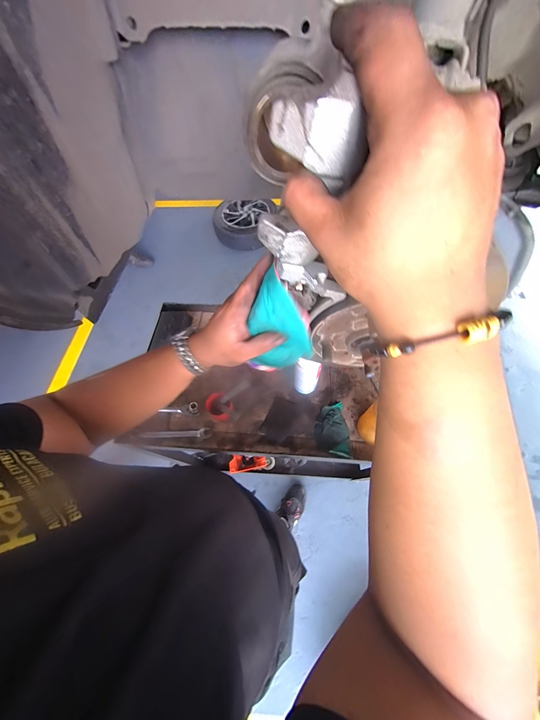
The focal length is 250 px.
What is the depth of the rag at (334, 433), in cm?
62.5
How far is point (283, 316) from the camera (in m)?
0.268
